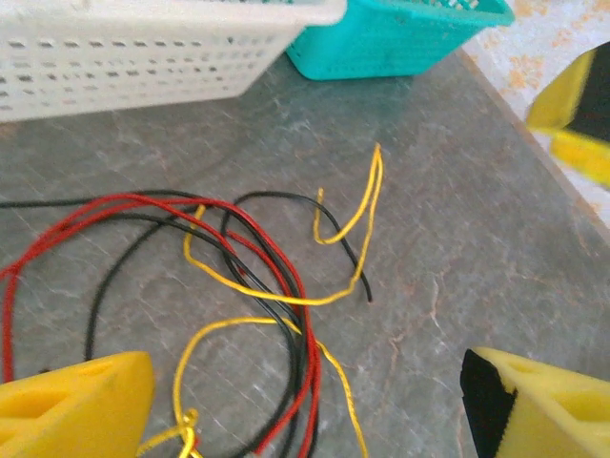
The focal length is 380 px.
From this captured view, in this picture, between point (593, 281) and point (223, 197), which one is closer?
point (223, 197)

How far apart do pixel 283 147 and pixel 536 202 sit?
1.068 feet

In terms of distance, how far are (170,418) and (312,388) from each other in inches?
3.13

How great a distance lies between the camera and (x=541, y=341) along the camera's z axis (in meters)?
0.327

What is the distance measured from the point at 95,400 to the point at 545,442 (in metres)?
0.081

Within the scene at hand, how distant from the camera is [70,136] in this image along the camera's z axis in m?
0.231

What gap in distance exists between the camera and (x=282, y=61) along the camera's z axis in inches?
14.16

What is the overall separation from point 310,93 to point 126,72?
186 mm

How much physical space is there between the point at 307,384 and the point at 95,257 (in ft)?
0.450

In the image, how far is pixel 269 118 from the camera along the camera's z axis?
0.315 meters

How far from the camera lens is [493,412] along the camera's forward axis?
3.10 inches

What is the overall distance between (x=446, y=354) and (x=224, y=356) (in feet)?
0.542

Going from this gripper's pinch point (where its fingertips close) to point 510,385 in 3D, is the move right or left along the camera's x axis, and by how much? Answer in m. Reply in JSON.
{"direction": "right", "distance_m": 0.040}

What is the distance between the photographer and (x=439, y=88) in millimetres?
475

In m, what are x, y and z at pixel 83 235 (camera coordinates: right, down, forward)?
(-0.121, 0.003, 0.207)

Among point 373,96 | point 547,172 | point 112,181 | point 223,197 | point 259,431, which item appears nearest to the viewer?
point 259,431

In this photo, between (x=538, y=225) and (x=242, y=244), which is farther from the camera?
(x=538, y=225)

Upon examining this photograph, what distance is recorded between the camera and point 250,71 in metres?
0.264

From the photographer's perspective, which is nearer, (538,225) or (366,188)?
(366,188)

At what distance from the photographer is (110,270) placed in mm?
202

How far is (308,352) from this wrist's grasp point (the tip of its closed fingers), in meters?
0.136

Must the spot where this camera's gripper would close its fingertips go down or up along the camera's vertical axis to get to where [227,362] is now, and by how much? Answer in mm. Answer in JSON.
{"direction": "down", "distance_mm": 39}

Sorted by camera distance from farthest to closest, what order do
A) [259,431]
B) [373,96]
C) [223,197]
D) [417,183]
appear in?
[373,96] → [417,183] → [223,197] → [259,431]

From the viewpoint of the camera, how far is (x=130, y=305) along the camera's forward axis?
0.200 metres

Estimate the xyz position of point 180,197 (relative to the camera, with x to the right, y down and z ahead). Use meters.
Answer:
(-0.078, -0.021, 0.244)

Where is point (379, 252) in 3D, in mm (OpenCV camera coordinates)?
(63, 18, 295)

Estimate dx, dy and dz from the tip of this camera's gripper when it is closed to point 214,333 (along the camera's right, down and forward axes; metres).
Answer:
(-0.050, 0.024, 0.118)
